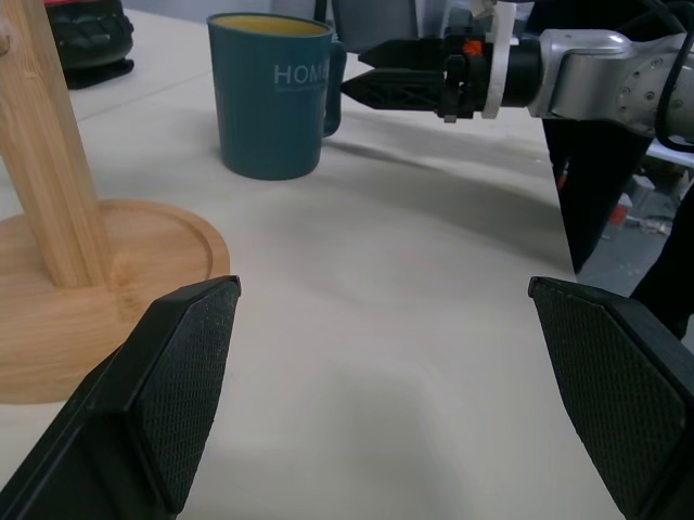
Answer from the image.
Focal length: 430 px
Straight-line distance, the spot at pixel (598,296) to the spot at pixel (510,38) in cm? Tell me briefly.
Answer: 26.4 centimeters
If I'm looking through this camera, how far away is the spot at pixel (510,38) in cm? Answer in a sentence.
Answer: Its depth is about 28.3 centimeters.
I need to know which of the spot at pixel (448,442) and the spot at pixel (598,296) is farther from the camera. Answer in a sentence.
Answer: The spot at pixel (448,442) lies farther out.
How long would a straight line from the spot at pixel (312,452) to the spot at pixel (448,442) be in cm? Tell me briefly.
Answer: Roughly 4.9 centimeters.
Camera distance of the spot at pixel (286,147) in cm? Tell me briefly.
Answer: Looks like 28.7 centimeters.
